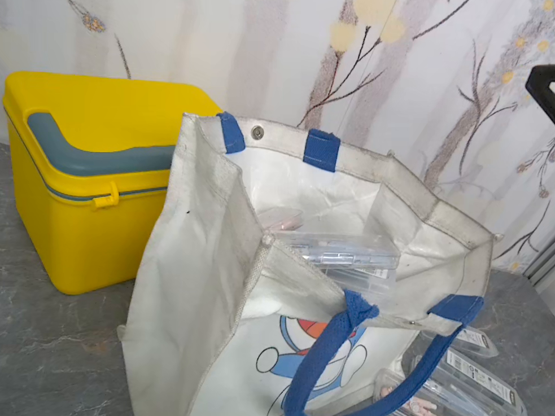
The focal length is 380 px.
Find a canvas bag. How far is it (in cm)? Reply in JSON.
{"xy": [239, 351], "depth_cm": 29.0}
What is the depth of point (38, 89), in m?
0.339
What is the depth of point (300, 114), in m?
0.576
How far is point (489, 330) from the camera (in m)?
0.637
